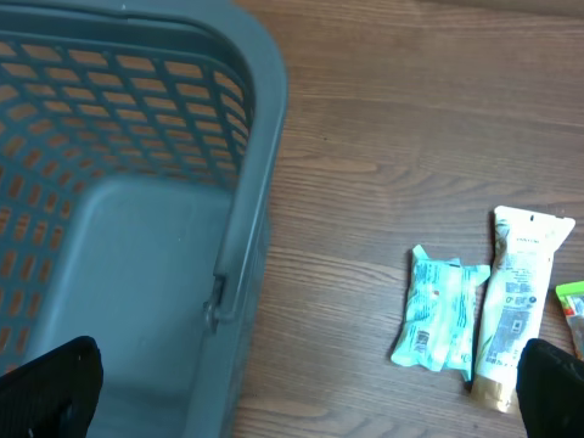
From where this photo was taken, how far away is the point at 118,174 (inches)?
That's 18.3 in.
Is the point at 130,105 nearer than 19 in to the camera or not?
yes
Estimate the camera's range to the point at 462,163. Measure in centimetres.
Around 47.3 cm.
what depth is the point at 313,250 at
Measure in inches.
Around 18.2 in.
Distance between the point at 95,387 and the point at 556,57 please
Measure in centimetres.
Close to 61.7 cm.
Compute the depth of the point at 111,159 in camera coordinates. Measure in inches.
17.0 in, roughly.
